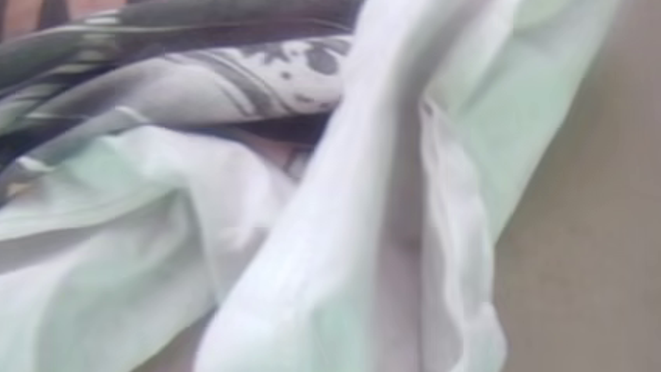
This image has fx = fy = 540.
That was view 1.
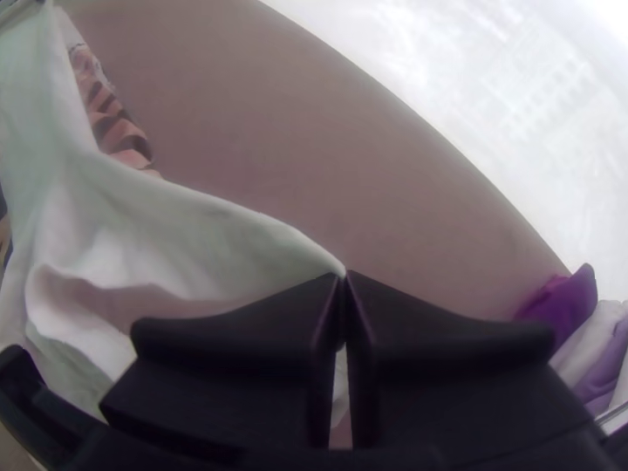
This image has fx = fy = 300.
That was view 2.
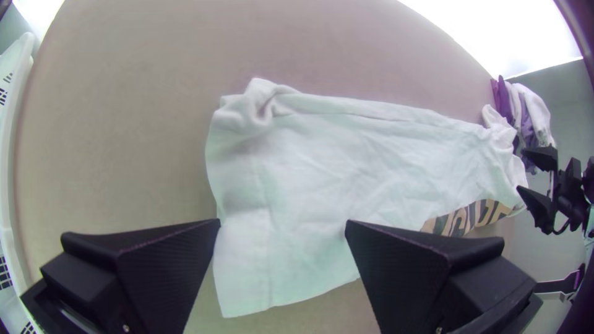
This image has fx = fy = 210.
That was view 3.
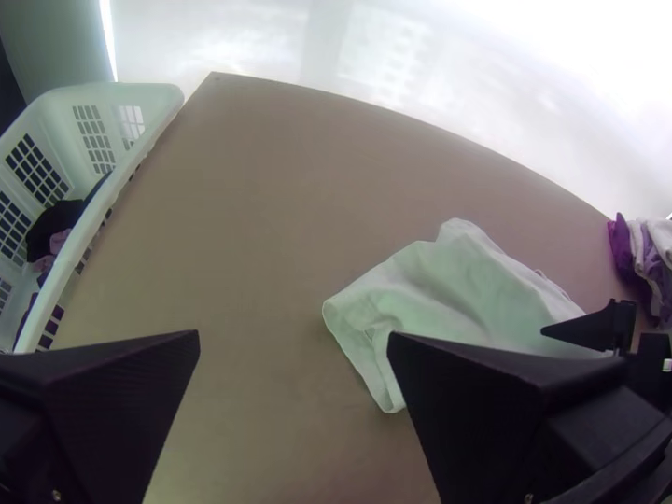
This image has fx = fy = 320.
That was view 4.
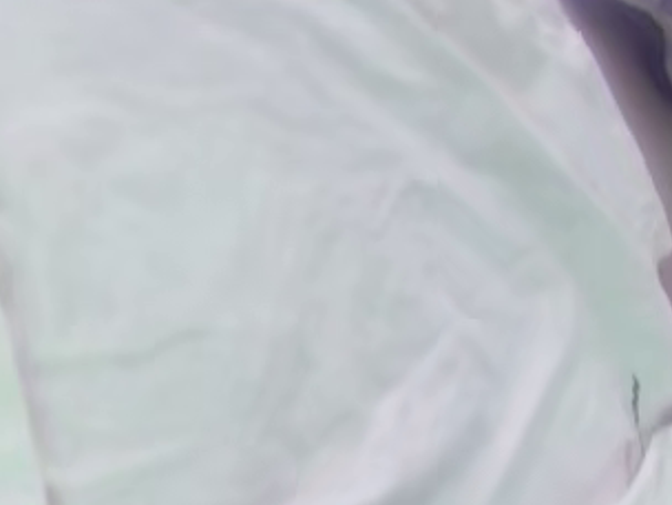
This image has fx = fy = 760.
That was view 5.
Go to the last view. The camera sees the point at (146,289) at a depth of 272 mm.
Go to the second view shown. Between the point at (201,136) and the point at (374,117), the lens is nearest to the point at (201,136).
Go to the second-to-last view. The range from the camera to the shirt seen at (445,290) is 351 mm.
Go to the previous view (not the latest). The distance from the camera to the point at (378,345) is 316 mm.
